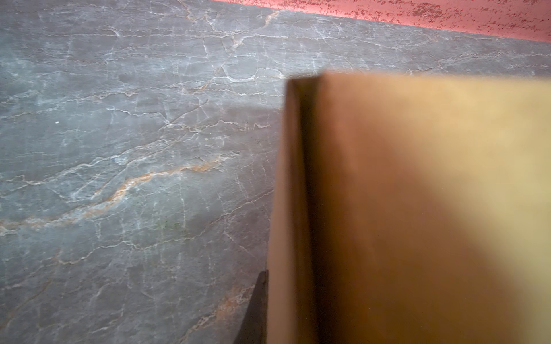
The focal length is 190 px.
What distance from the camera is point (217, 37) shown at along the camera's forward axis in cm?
24.4

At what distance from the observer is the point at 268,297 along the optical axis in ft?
0.265

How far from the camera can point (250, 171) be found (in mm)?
171

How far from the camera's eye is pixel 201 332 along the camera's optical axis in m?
0.120

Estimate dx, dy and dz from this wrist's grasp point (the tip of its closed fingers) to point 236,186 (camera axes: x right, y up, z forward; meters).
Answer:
(-0.031, 0.038, 0.069)

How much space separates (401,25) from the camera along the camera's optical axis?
0.307 m

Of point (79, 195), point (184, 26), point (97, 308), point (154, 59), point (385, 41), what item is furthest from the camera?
point (385, 41)

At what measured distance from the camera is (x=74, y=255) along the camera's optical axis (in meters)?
0.130

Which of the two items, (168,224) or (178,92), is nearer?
(168,224)

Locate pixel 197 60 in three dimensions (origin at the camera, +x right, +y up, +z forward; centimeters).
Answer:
(-8.7, 11.9, 22.3)

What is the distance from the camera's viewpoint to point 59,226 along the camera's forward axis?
0.136m

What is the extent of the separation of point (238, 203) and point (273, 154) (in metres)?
0.054

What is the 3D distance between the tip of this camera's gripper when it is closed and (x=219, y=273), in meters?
0.057

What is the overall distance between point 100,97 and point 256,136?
0.506 ft

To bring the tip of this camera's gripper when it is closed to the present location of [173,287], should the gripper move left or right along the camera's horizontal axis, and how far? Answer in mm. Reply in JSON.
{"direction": "left", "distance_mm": 65}

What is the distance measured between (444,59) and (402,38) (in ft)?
0.215

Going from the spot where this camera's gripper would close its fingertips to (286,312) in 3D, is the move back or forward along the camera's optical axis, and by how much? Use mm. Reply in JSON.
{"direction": "back", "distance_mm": 26}

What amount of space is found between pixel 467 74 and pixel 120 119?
43.1cm

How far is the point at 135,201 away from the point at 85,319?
70 mm

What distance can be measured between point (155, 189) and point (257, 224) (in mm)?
86

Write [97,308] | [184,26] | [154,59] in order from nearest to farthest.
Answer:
[97,308], [154,59], [184,26]

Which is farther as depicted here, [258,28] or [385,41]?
[385,41]

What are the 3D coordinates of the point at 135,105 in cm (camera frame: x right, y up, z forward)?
(-13.2, 5.8, 18.7)

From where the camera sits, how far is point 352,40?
27.5 cm

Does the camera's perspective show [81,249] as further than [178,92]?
No

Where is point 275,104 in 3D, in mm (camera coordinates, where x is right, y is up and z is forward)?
(2, 66, 207)

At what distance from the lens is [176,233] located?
14.3 centimetres
